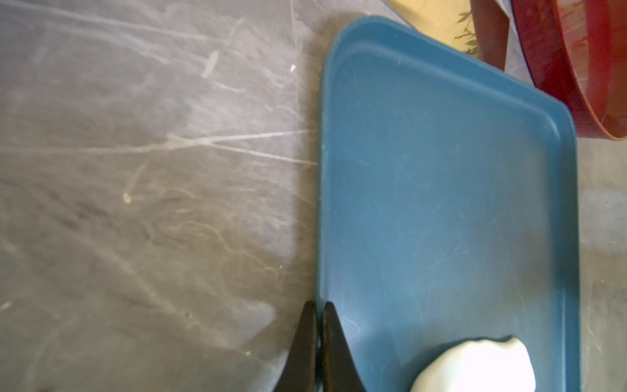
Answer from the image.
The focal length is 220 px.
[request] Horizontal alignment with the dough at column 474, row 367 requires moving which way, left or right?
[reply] right
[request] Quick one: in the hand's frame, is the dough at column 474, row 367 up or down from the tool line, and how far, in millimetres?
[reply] down: 63
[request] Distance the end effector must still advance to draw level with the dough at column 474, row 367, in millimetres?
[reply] 11
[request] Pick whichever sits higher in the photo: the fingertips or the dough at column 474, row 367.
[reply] the fingertips
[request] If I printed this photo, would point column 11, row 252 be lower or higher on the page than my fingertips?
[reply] higher
